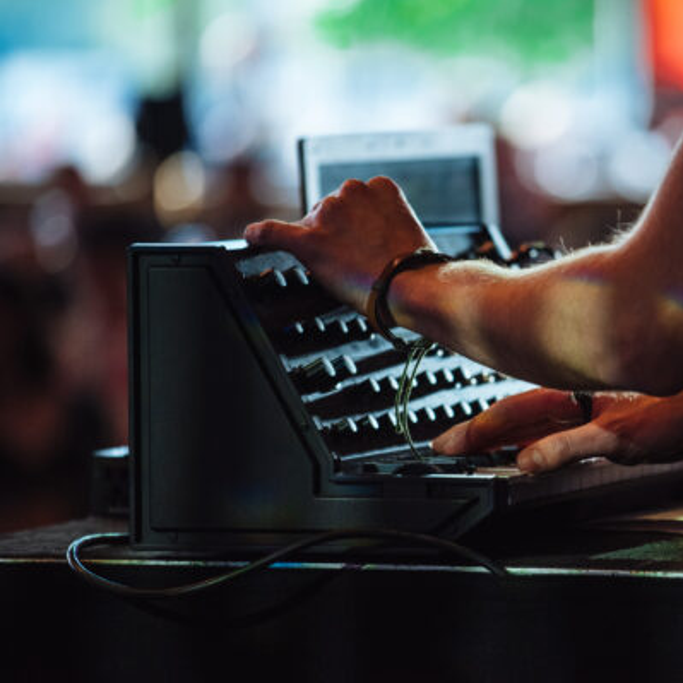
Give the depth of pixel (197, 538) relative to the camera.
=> 176.0 cm.
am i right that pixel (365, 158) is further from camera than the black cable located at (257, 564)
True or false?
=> True.
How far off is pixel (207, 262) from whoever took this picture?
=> 175.4 cm.
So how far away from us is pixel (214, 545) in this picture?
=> 175.8 cm.
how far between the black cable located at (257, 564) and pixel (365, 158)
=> 49.7 cm.
